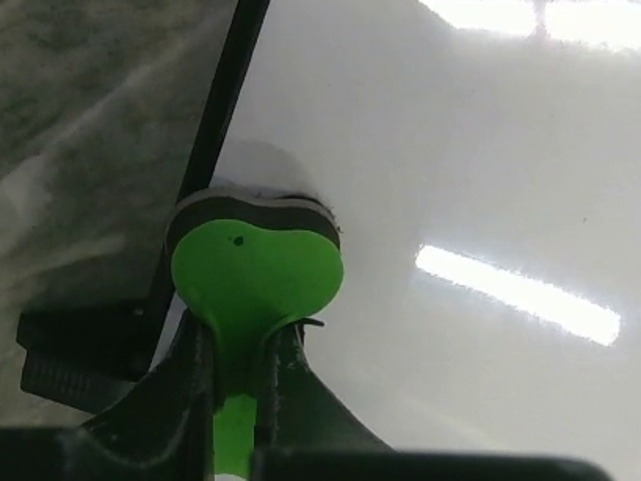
Compute the depth of pixel <408, 115> in camera coordinates. Use inches. -> 5.3
How far does the camera sit from pixel <5, 206>? Use inches. -> 5.4
Give me the range from the camera to pixel <467, 461>. Use inches. -> 1.3
Along the viewing direction, how far away is pixel <530, 415>? Use inches. -> 6.8
Compared with pixel <202, 32>, is pixel <21, 39> closer to the camera? -> yes
